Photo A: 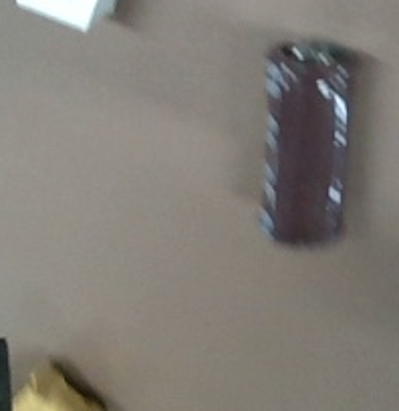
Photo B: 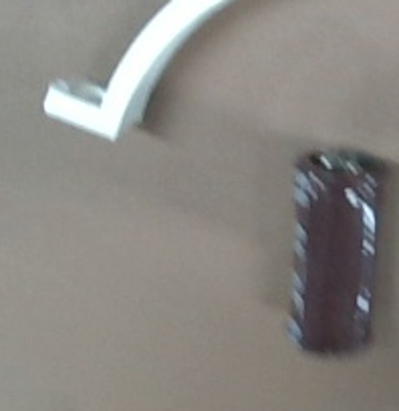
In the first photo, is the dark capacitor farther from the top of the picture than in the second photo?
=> no
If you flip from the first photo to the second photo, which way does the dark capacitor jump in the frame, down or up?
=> down
